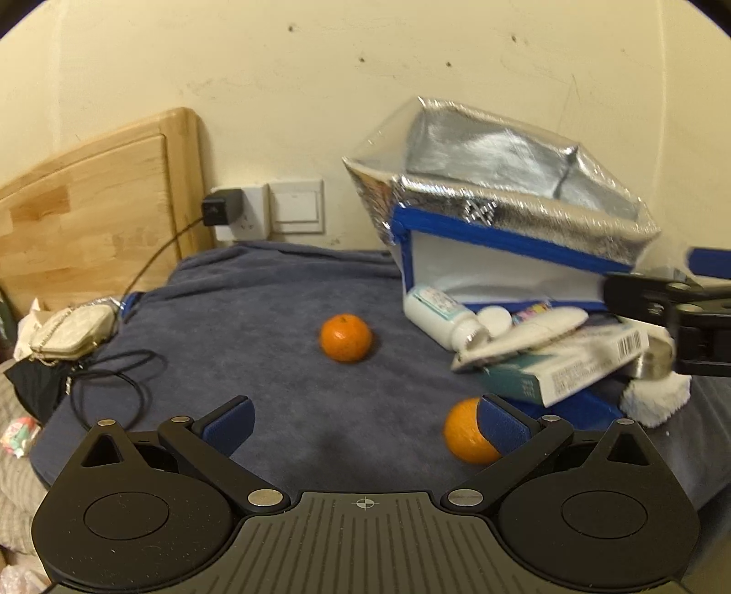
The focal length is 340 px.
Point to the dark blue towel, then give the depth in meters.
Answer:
(256, 320), 0.320 meters

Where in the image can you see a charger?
[221,208]

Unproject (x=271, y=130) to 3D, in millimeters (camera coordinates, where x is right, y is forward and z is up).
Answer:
(-142, 452, 280)

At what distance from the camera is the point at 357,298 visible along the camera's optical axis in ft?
1.163

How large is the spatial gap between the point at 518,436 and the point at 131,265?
2.055 ft

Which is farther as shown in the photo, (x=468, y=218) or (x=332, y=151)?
(x=332, y=151)

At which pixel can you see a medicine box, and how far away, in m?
[567,365], 0.171 m

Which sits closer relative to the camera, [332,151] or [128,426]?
[128,426]

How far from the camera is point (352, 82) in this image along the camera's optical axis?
41.0 centimetres

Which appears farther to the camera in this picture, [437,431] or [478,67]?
[478,67]

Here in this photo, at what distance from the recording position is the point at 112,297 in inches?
19.57

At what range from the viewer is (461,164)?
1.422 ft

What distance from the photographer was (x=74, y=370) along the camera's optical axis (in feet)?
0.757

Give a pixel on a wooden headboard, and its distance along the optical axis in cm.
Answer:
(92,205), 44.7 cm

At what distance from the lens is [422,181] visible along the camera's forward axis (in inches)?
9.35

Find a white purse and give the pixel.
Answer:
(68, 331)

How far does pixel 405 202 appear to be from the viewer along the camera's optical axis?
0.799 ft

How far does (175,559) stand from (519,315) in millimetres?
305

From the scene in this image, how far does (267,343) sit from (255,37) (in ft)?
1.502

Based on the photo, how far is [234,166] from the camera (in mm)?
483

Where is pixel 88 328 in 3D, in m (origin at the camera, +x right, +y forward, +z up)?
(-0.448, 0.417, -0.024)

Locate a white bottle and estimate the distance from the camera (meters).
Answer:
[438, 315], 0.268 meters

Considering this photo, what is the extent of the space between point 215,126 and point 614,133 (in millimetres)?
662
